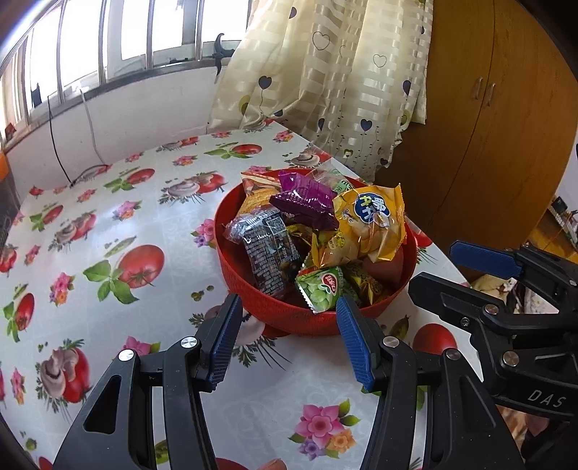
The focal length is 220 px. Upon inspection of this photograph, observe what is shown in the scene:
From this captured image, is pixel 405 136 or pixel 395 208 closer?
pixel 395 208

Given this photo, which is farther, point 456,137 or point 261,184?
point 456,137

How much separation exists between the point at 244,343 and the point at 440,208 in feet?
3.124

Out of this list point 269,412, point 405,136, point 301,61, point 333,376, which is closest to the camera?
point 269,412

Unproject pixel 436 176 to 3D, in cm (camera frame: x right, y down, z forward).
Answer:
(62.7, -27.9, 74.9)

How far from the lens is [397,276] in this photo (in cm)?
20.3

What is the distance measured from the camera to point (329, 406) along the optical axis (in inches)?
5.72

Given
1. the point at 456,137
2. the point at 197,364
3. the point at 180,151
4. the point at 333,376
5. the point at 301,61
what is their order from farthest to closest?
1. the point at 456,137
2. the point at 301,61
3. the point at 180,151
4. the point at 333,376
5. the point at 197,364

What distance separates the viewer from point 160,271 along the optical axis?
22.3 centimetres

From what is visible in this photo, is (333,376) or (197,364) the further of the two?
(333,376)

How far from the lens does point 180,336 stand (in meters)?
0.176

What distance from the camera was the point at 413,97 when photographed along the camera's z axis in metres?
0.635

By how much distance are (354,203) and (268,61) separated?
53.1 centimetres

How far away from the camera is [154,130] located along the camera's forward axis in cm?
48.2

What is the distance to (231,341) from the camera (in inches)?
3.64

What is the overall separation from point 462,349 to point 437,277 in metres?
0.186

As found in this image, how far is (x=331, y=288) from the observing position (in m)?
0.162

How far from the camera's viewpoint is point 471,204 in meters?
0.643

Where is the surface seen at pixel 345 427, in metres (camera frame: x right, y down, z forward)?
(0.048, 0.152, 0.131)

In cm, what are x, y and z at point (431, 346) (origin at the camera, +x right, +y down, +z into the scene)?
(15.4, 11.0, 18.1)

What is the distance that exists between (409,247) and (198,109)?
24.34 inches

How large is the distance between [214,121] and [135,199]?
0.350 m

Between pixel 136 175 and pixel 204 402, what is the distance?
43.7 centimetres
